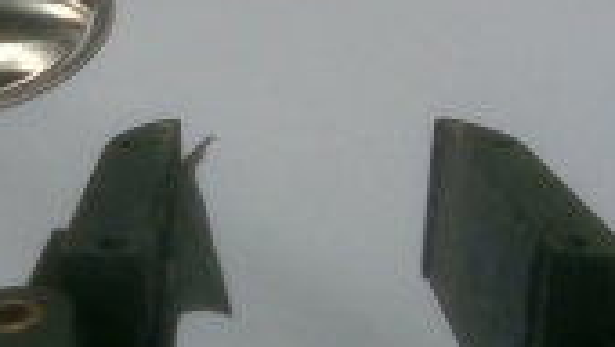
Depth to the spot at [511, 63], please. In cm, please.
38.4
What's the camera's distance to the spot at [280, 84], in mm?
359
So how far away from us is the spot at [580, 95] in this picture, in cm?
37.2
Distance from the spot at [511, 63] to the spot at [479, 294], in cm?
31.4
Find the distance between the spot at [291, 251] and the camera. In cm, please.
29.3
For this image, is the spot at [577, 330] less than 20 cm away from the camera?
Yes
